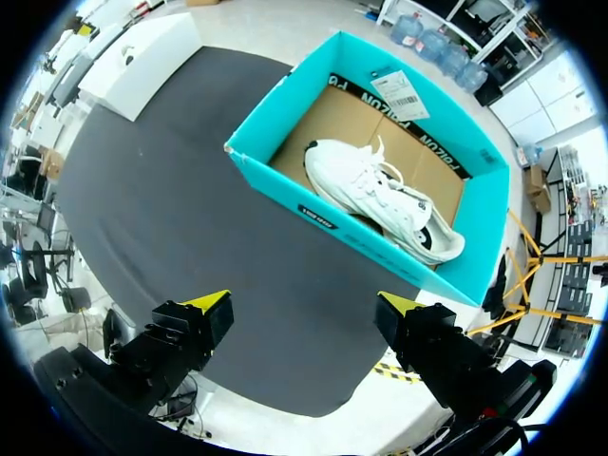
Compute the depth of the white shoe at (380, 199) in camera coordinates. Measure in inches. Roughly 9.8 inches.
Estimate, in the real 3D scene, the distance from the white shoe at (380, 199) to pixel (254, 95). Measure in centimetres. Roughly 33.6 centimetres.
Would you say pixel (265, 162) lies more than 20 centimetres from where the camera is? Yes.
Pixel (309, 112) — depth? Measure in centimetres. Roughly 35.4 centimetres.
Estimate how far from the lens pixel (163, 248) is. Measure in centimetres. Roughly 31.9 centimetres.
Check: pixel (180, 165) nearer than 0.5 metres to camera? Yes.
